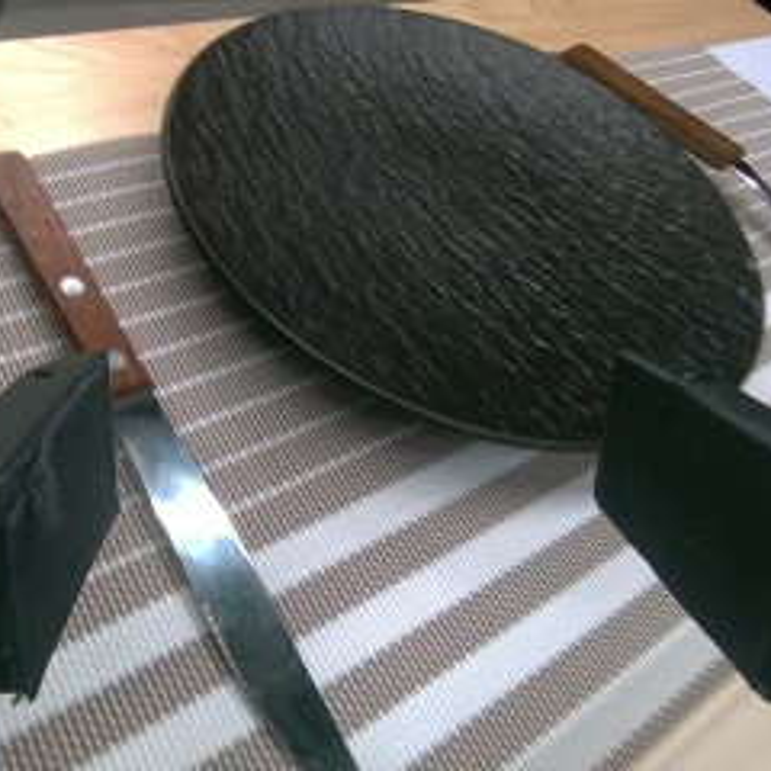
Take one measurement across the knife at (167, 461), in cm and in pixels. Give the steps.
Physical size ≈ 1.3 cm
Opposite edges: (138, 477), (187, 452)
Size in the image = √((187 - 138)² + (477 - 452)²) = 55 px
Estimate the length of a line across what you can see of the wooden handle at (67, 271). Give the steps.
Physical size ≈ 1.4 cm
Opposite edges: (39, 288), (83, 262)
Size in the image = √((83 - 39)² + (288 - 262)²) = 51 px
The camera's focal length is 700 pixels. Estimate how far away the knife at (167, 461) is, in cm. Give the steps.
Distance from the camera = focal length · physical size / size in the image = 700 · 1.3 / 55 = 16.5 cm
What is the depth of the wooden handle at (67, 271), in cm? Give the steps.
Distance from the camera = focal length · physical size / size in the image = 700 · 1.4 / 51 = 19.2 cm
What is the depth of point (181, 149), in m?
0.21
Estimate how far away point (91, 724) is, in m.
0.14
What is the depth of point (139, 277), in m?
0.21
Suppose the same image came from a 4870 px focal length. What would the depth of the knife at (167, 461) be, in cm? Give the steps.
Distance from the camera = focal length · physical size / size in the image = 4870 · 1.3 / 55 = 115.1 cm
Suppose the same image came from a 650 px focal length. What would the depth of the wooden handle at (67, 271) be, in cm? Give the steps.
Distance from the camera = focal length · physical size / size in the image = 650 · 1.4 / 51 = 17.8 cm
